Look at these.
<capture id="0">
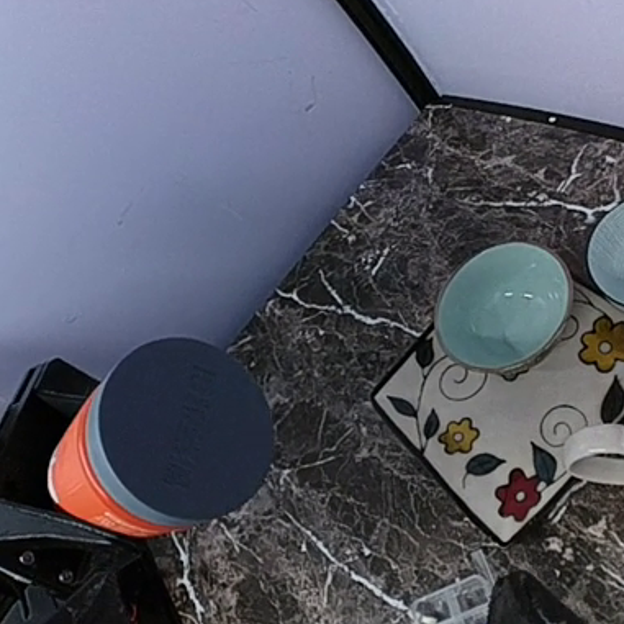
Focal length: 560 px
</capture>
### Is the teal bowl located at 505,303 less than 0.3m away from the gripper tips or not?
No

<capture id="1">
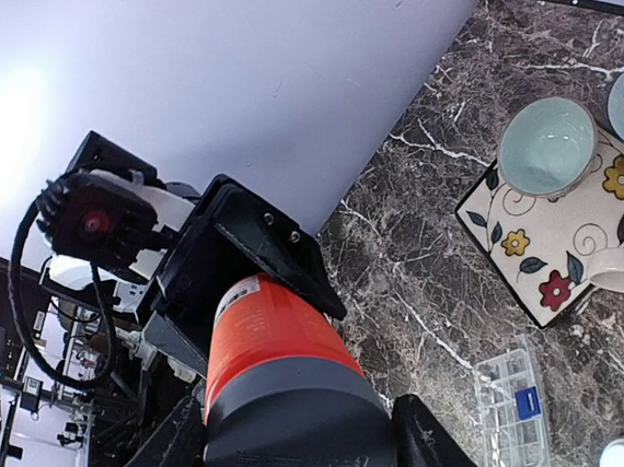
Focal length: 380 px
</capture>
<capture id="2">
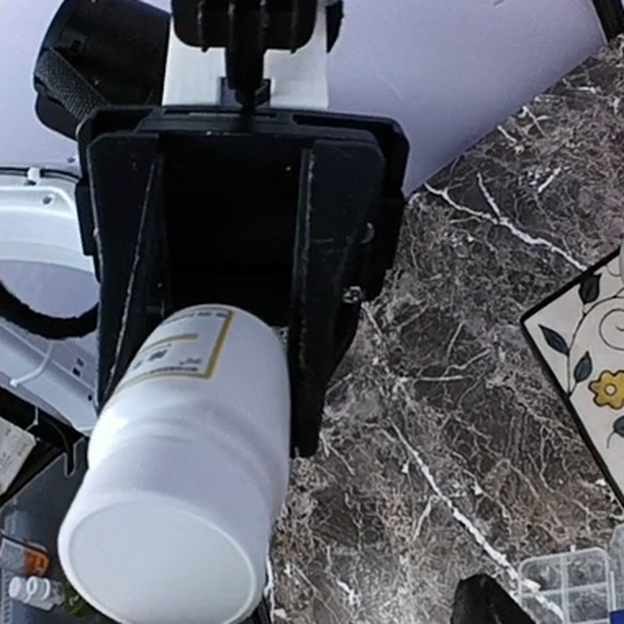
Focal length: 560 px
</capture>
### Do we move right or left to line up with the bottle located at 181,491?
Left, that's it.

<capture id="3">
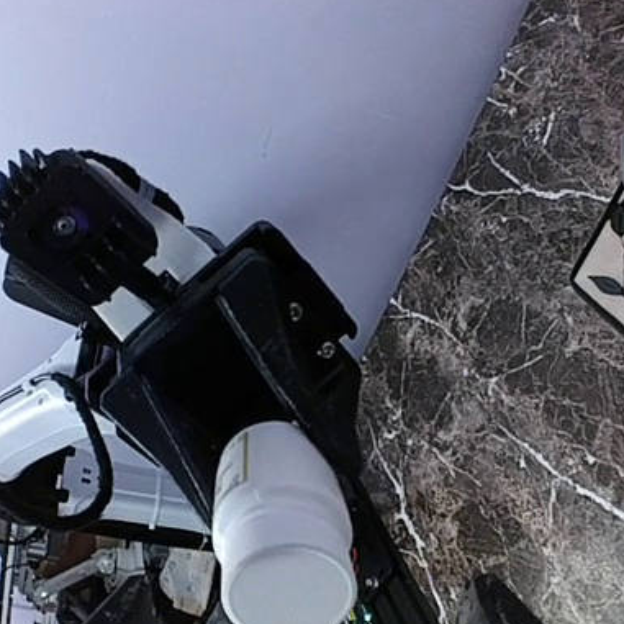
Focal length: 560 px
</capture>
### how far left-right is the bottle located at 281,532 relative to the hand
Looks like 0.006m to the left.

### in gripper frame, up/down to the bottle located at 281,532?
Move 0.002m up.

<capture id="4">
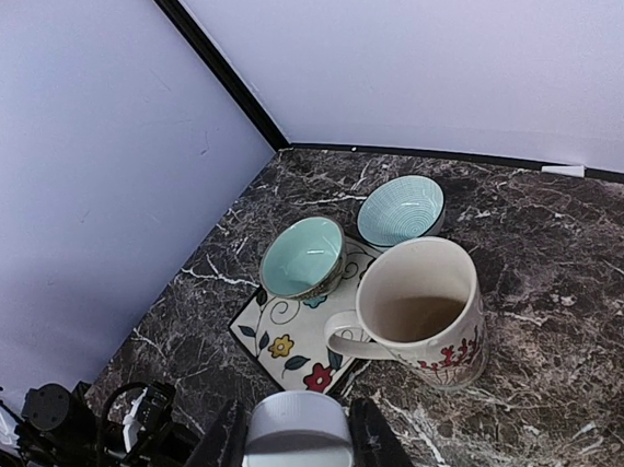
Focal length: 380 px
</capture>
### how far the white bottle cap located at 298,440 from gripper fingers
The fingertips are 0.011m from the white bottle cap located at 298,440.

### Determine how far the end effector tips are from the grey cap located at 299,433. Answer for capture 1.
Around 0.012m to the grey cap located at 299,433.

